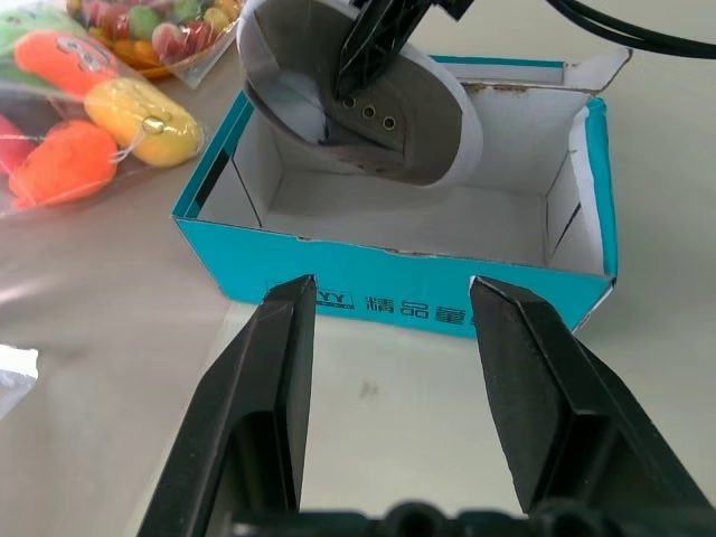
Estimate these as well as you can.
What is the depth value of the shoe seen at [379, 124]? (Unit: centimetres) 24.5 centimetres
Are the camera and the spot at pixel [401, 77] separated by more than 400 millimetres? no
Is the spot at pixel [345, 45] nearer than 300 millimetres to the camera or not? yes
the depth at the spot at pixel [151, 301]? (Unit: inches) 12.0 inches
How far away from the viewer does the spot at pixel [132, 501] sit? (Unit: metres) 0.239 metres
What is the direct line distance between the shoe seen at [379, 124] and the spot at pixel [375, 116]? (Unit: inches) 0.2 inches
